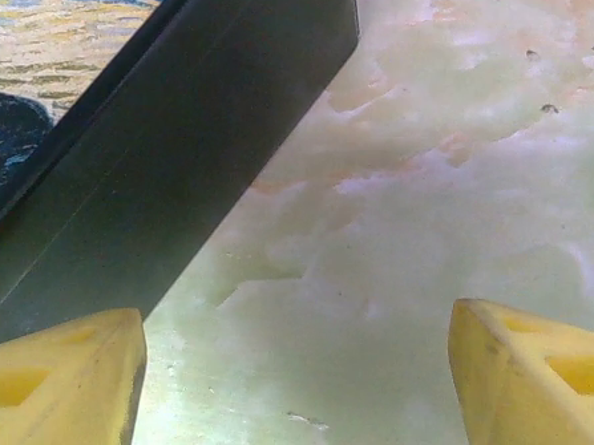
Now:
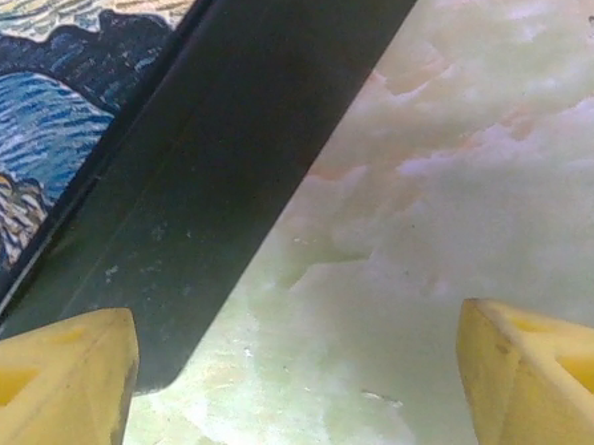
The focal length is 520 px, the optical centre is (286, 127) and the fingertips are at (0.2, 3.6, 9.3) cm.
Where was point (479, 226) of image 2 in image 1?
[412, 249]
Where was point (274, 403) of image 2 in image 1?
[196, 425]
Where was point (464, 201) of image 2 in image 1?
[399, 223]
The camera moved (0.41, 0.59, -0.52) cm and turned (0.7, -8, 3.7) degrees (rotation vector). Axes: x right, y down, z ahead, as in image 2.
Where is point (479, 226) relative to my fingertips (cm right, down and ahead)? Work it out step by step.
Match in image 1: (412, 249)
Lens distortion: small
Corrected for the turn = (412, 249) rotated by (-0.7, 8, -3.7) degrees = (501, 250)
Parallax in y = 250 - 226 = 24 px
Pixels from centre = 250 - 127 = 123 px
Depth = (focal length * move down - pixels from centre * move ahead) / parallax = (520 * 0.59 - 123 * (-0.52)) / 24 = (306.8 - (-63.96)) / 24 = 370.76 / 24 = 15.4 cm
Right of the camera = (x - centre x) * depth / focal length = (479 - 286) * 15.4 / 520 = 5.7 cm
Down from the camera = (y - centre y) * depth / focal length = (226 - 127) * 15.4 / 520 = 2.9 cm
Offset = (right, down, depth) - fingertips = (5.7, 2.9, 15.4) - (0.2, 3.6, 9.3) = (5.5, -0.7, 6.1) cm
Between the fingers? no
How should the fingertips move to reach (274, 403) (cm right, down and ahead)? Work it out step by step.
Match in image 1: (196, 425)
Lens distortion: small
Corrected for the turn = (196, 425) rotated by (-0.7, 8, -3.7) degrees = (288, 433)
Parallax in y = 433 - 403 = 30 px
Pixels from centre = 433 - 127 = 306 px
Depth = (focal length * move down - pixels from centre * move ahead) / parallax = (520 * 0.59 - 306 * (-0.52)) / 30 = (306.8 - (-159.12)) / 30 = 465.92 / 30 = 15.5 cm
Right of the camera = (x - centre x) * depth / focal length = (274 - 286) * 15.5 / 520 = -0.4 cm
Down from the camera = (y - centre y) * depth / focal length = (403 - 127) * 15.5 / 520 = 8.2 cm
Offset = (right, down, depth) - fingertips = (-0.4, 8.2, 15.5) - (0.2, 3.6, 9.3) = (-0.6, 4.6, 6.2) cm
Between the fingers? no
